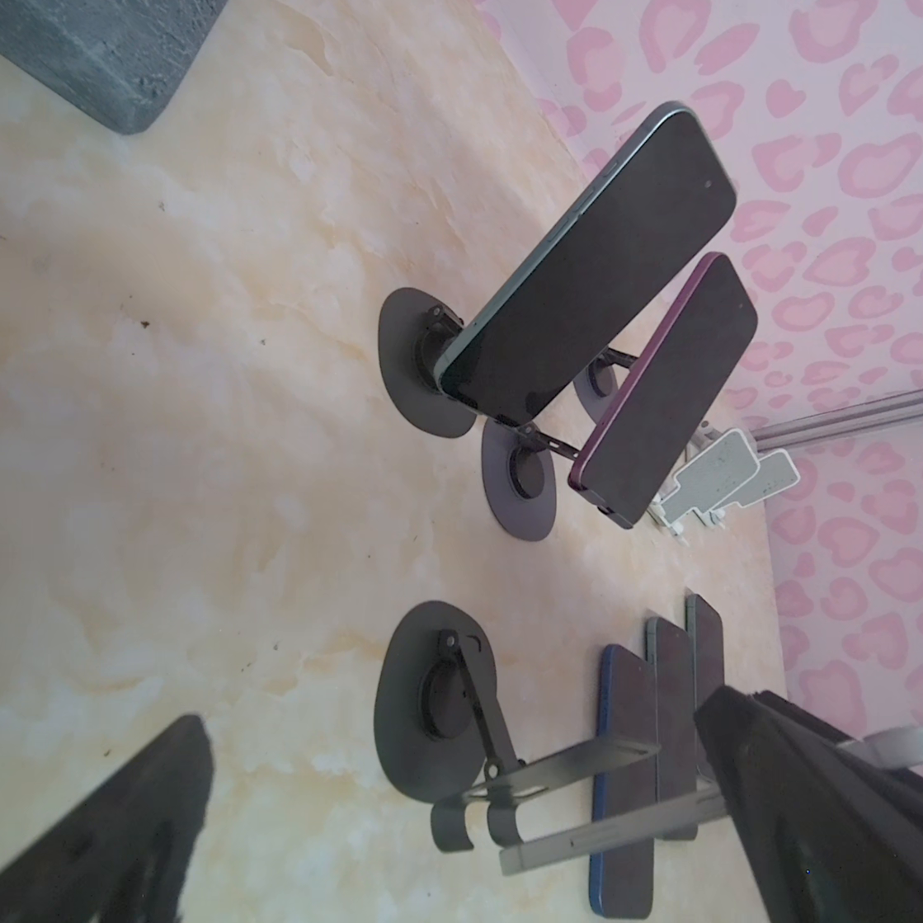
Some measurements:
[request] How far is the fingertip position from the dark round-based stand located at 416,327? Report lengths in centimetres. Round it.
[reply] 25cm.
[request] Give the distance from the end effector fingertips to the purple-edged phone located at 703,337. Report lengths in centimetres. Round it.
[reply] 28cm.
